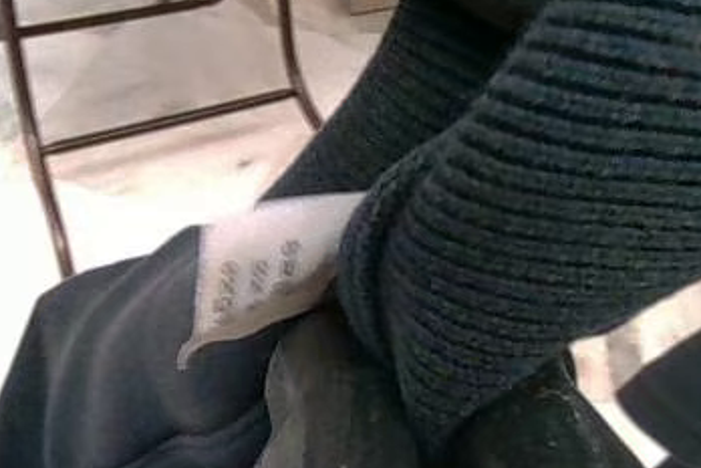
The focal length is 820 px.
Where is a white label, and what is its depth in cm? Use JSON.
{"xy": [256, 291], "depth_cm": 8.2}
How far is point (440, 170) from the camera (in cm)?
6.2
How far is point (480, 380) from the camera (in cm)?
6.5
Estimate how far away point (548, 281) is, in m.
0.061
